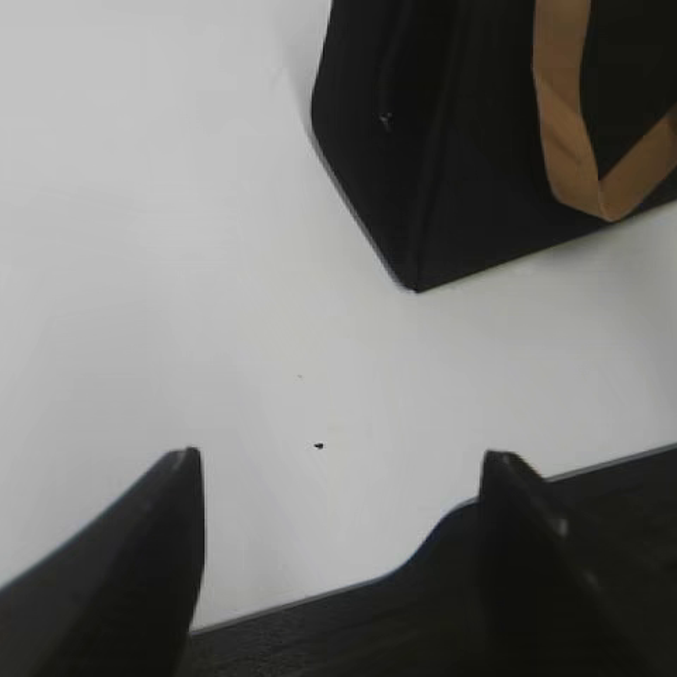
left or right of the jaws: the tan handle -> Right.
What's the camera's distance to the tan handle in centimeters? -> 40.1 cm.
